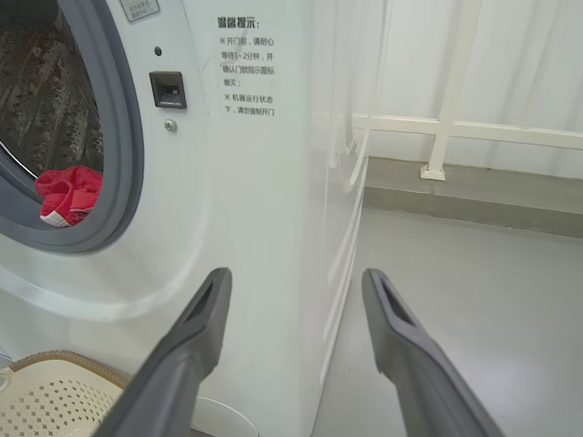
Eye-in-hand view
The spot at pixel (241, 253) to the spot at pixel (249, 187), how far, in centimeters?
5.3 centimeters
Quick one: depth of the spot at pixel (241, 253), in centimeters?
22.6 centimeters
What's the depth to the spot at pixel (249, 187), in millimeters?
196 millimeters
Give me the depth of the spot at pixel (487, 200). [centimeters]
89.2 centimeters
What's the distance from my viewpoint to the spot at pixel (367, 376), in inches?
20.8 inches
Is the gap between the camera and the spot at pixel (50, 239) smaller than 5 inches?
No
